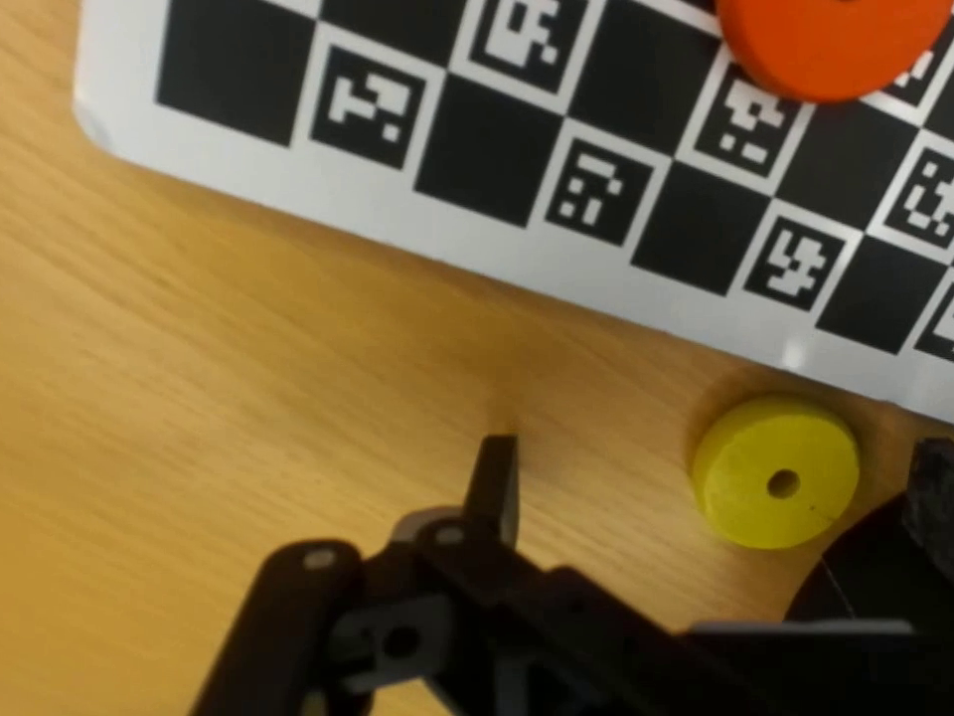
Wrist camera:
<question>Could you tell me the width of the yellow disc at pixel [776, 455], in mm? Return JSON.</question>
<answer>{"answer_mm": 36}</answer>
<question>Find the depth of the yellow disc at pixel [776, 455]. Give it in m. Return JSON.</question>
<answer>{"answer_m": 0.157}</answer>
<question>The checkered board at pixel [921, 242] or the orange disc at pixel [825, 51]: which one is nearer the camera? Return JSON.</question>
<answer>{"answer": "orange disc"}</answer>
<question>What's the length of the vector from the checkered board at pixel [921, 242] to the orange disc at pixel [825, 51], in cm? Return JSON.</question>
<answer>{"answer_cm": 4.5}</answer>
